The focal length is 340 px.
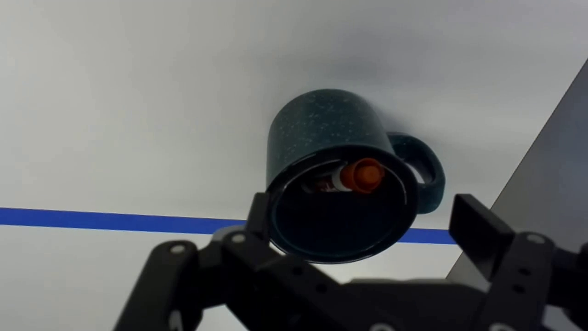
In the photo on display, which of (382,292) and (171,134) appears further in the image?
(171,134)

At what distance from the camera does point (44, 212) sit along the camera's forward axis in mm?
322

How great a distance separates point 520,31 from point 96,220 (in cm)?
40.1

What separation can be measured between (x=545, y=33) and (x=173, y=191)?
0.329 metres

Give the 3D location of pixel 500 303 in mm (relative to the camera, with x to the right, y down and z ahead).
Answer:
(47, 31, 77)

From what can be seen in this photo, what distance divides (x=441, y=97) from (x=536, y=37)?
0.246 ft

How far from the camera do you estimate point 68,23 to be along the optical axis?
0.224 metres

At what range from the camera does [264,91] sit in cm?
26.2

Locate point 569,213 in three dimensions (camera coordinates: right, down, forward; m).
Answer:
(0.532, 0.091, 0.658)

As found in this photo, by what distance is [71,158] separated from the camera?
0.288 m

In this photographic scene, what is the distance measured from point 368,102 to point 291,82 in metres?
0.065

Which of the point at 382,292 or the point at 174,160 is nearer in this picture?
the point at 382,292

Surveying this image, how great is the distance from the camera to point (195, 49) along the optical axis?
0.786 feet

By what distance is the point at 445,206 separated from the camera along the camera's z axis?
35.1cm

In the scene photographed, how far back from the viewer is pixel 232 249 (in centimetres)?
10.9

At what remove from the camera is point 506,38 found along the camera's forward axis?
0.814 feet

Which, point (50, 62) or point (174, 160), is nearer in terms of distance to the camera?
point (50, 62)

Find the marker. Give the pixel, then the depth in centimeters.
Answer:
[363,175], 17.9 centimeters
